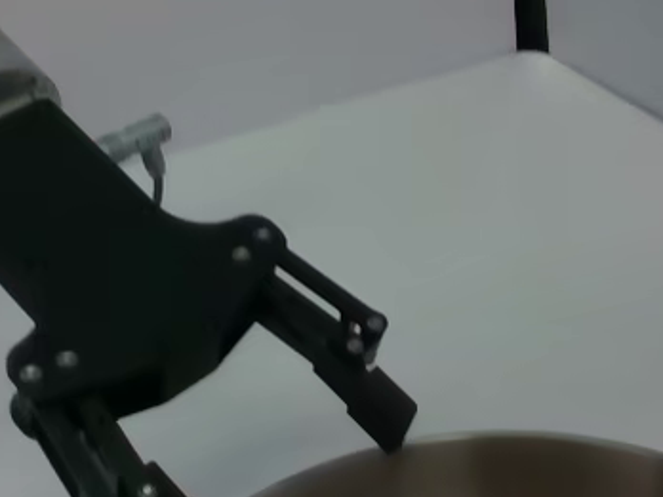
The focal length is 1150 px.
1. depth from camera for the spot at pixel 397,246
~65.1 cm
2. The spot at pixel 433,159: how much farther than the spot at pixel 227,389?
~18.0 cm
3. Can you tell me whether the spot at pixel 355,149 or the spot at pixel 296,372 is closer to the camera?
the spot at pixel 296,372
4. If I drew a straight line from the spot at pixel 397,246 to the spot at pixel 105,52, how long would it be?
~25.1 cm
5. camera to the spot at pixel 484,204 distance pls
~67.7 cm
6. Estimate how far from the lens the spot at pixel 105,52 is.
~76.5 cm
